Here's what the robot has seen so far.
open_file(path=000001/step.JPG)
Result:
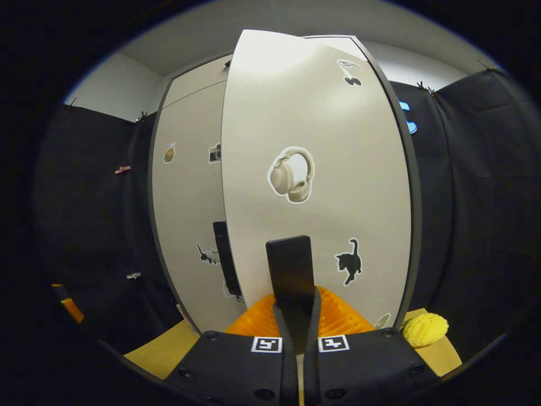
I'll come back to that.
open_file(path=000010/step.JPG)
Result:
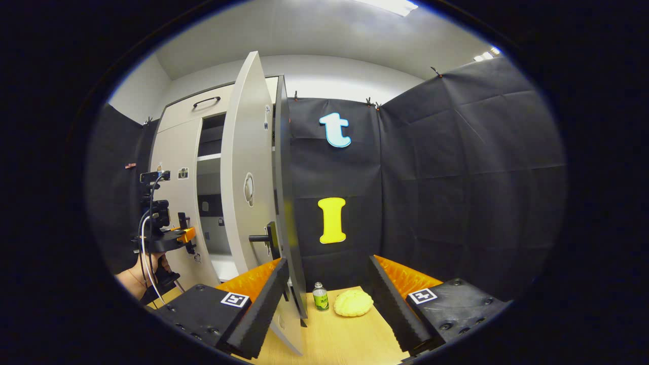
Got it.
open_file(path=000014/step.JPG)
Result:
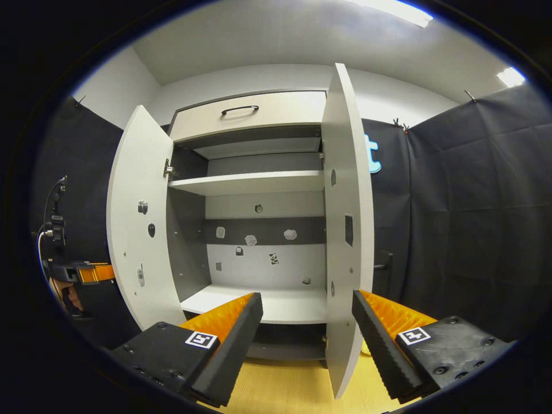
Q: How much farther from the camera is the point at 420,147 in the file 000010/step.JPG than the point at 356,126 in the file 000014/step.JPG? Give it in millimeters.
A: 298 mm
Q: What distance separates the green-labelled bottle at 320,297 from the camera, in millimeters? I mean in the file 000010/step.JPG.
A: 246 mm
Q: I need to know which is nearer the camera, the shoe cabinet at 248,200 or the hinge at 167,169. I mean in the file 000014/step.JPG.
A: the hinge
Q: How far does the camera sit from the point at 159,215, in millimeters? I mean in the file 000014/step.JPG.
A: 238 mm
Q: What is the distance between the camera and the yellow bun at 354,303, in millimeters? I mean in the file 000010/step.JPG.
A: 227 mm
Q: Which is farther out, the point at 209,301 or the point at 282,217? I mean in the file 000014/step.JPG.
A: the point at 282,217
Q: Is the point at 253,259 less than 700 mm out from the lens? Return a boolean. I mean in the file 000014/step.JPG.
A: true
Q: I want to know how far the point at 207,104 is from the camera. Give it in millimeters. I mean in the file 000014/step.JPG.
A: 261 mm
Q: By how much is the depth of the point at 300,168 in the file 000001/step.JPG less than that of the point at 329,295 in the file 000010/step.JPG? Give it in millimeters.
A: 169 mm
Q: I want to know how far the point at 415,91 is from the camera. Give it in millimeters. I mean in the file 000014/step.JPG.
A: 643 mm
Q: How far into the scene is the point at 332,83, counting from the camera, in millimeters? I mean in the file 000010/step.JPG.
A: 588 mm
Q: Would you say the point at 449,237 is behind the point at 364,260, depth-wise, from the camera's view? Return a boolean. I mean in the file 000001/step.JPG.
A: true
